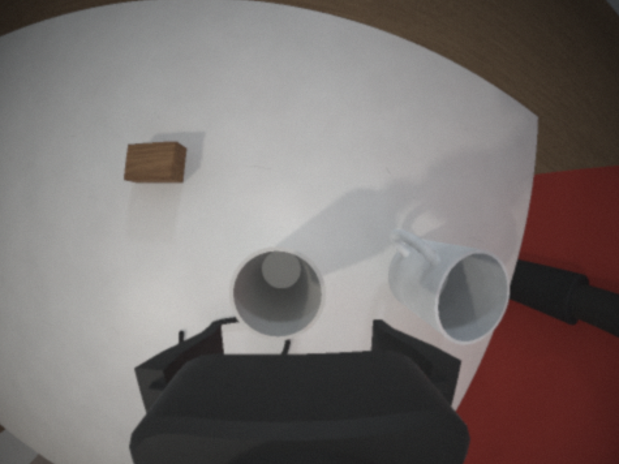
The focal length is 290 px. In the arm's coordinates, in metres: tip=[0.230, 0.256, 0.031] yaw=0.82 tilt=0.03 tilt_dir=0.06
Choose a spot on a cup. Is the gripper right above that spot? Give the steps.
Cup: at (276, 293)
Going straight down, the gripper lands at: (293, 290)
Error right in the image: about -0.016 m
Error up in the image: about -0.003 m
Image right, in the arm's axes = (cos(yaw), sin(yaw)) = (cos(0.82), sin(0.82)) = (0.682, 0.731)
Image up, in the arm's axes = (-sin(yaw), cos(yaw)) = (-0.731, 0.682)
Move = error right * image right + error up * image up = -0.016 * (0.682, 0.731) + (-0.003) * (-0.731, 0.682) = (-0.009, -0.014) m
New position = tip + move = (0.230, 0.256) + (-0.009, -0.014) = (0.221, 0.242) m
Length of the move = sqrt((-0.009)^2 + (-0.014)^2) = 0.017 m
Lined up (within 0.02 m)? 0.017 < 0.02, so yes
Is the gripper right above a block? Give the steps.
Block: at (155, 162)
Going straight down, the gripper lands at: (293, 290)
Error right in the image: about -0.137 m
Error up in the image: about 0.139 m
Image right, in the arm's axes = (cos(yaw), sin(yaw)) = (cos(0.82), sin(0.82)) = (0.682, 0.731)
Image up, in the arm's axes = (-sin(yaw), cos(yaw)) = (-0.731, 0.682)
Move = error right * image right + error up * image up = -0.137 * (0.682, 0.731) + 0.139 * (-0.731, 0.682) = (-0.195, -0.005) m
New position = tip + move = (0.230, 0.256) + (-0.195, -0.005) = (0.035, 0.251) m
Length of the move = sqrt((-0.195)^2 + (-0.005)^2) = 0.195 m
Lined up (within 0.02 m)? 0.195 >= 0.02, so no
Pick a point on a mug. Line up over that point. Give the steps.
Mug: at (461, 291)
Going straight down, the gripper lands at: (293, 290)
Error right in the image: about 0.184 m
Error up in the image: about -0.006 m
Image right, in the arm's axes = (cos(yaw), sin(yaw)) = (cos(0.82), sin(0.82)) = (0.682, 0.731)
Image up, in the arm's axes = (-sin(yaw), cos(yaw)) = (-0.731, 0.682)
Move = error right * image right + error up * image up = 0.184 * (0.682, 0.731) + (-0.006) * (-0.731, 0.682) = (0.130, 0.130) m
New position = tip + move = (0.230, 0.256) + (0.130, 0.130) = (0.360, 0.386) m
Length of the move = sqrt(0.130^2 + 0.130^2) = 0.184 m
Lined up to begin with (within 0.02 m)? 0.184 >= 0.02, so no
